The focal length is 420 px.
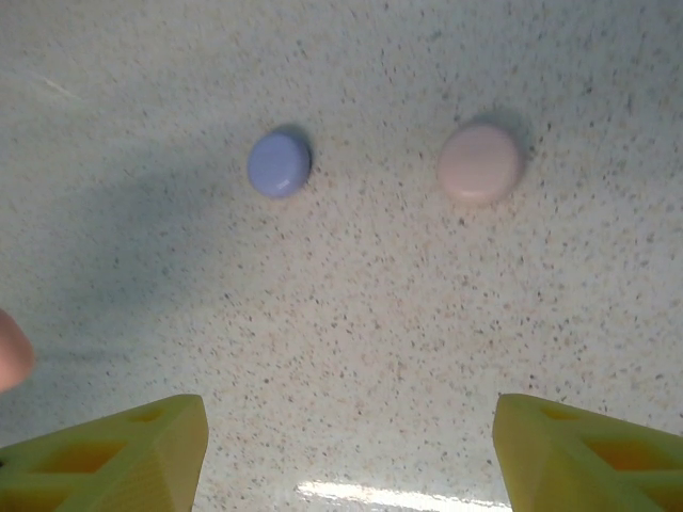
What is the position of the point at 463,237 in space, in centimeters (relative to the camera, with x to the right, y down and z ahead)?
(7.5, -1.4, 26.0)

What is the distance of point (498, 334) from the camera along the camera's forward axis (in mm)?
247

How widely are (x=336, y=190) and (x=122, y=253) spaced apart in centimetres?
22.5

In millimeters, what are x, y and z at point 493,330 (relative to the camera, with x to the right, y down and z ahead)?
(90, 42, 249)

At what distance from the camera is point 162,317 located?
0.36 metres

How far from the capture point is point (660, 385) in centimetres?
21.3

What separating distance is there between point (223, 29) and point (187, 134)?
96 mm

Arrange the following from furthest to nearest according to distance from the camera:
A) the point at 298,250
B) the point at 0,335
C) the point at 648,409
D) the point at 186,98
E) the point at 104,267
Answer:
1. the point at 104,267
2. the point at 186,98
3. the point at 298,250
4. the point at 648,409
5. the point at 0,335

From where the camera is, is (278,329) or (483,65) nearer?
(483,65)

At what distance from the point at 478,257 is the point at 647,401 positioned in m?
0.11

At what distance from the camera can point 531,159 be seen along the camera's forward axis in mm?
247

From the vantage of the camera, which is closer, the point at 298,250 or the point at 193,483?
the point at 193,483

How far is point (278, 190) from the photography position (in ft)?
0.99

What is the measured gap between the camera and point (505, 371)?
0.24 metres

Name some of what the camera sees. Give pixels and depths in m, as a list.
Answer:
- pale pink case (480,162): 0.240 m

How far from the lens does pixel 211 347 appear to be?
0.34m

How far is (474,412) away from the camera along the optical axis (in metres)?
0.25

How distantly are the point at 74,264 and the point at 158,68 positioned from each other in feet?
0.69
